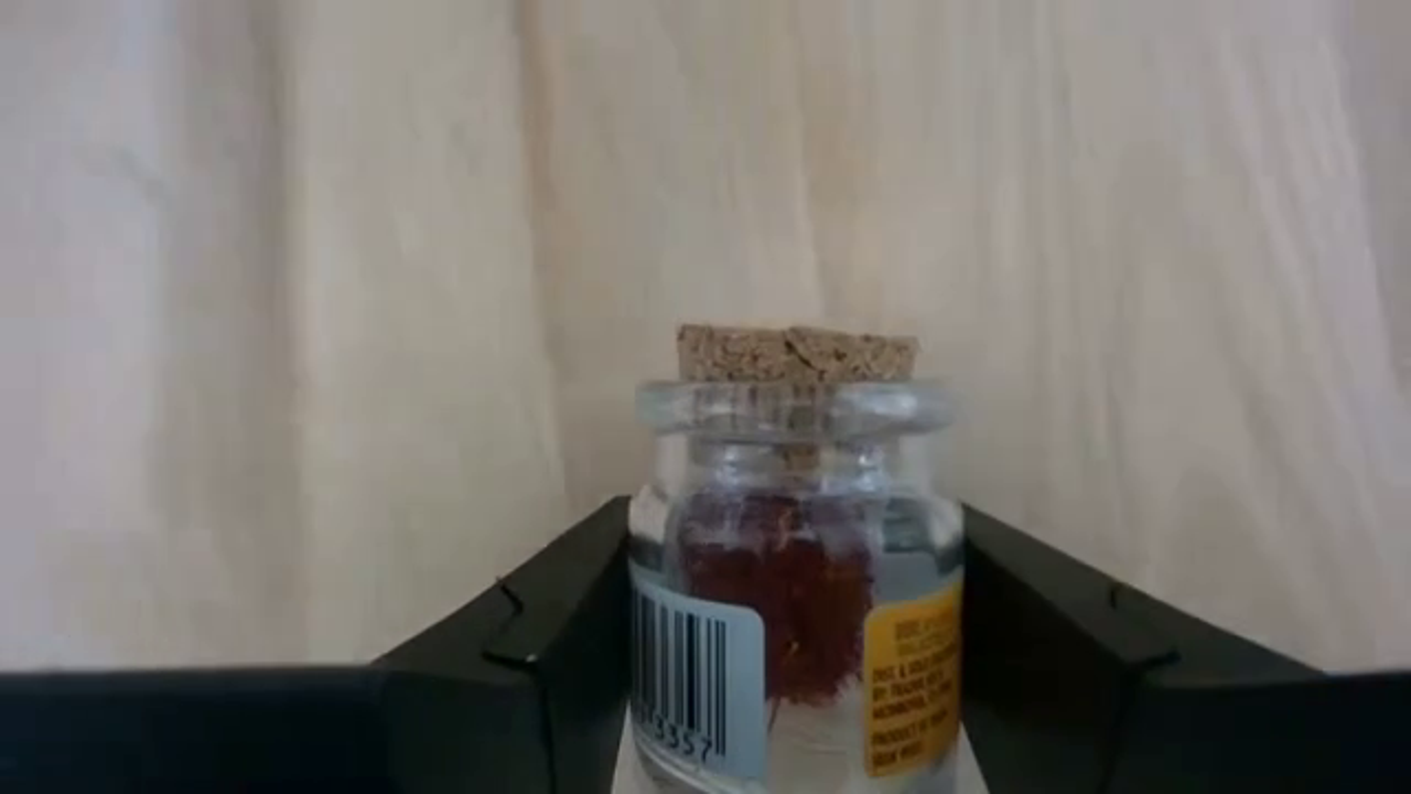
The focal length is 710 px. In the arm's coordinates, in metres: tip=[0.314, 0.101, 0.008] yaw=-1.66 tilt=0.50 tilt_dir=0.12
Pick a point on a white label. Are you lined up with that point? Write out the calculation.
White label: at (697, 638)
Where the gripper would land: (777, 523)
Offset right in the picture ≈ -0.008 m
Offset up in the picture ≈ -0.011 m
Picture right, in the arm's axes = (cos(yaw), sin(yaw)) = (cos(-1.66), sin(-1.66)) = (-0.089, -0.996)
Picture up, in the arm's axes = (-sin(yaw), cos(yaw)) = (0.996, -0.089)
Move = offset right × picture right + offset up × picture up = -0.008 × (-0.089, -0.996) + (-0.011) × (0.996, -0.089) = (-0.010, 0.009) m
Target = tip + move = (0.314, 0.101) + (-0.010, 0.009) = (0.304, 0.110) m
Distance to move = √((-0.010)² + 0.009²) = 0.013 m
Lined up (within 0.02 m)? 0.013 < 0.02, so yes
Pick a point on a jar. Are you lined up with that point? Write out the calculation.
Jar: at (796, 563)
Where the gripper would land: (777, 523)
Offset right in the picture ≈ 0.002 m
Offset up in the picture ≈ -0.003 m
Picture right, in the arm's axes = (cos(yaw), sin(yaw)) = (cos(-1.66), sin(-1.66)) = (-0.089, -0.996)
Picture up, in the arm's axes = (-sin(yaw), cos(yaw)) = (0.996, -0.089)
Move = offset right × picture right + offset up × picture up = 0.002 × (-0.089, -0.996) + (-0.003) × (0.996, -0.089) = (-0.003, -0.002) m
Target = tip + move = (0.314, 0.101) + (-0.003, -0.002) = (0.311, 0.099) m
Distance to move = √((-0.003)² + (-0.002)²) = 0.004 m
Lined up (within 0.02 m)? 0.004 < 0.02, so yes
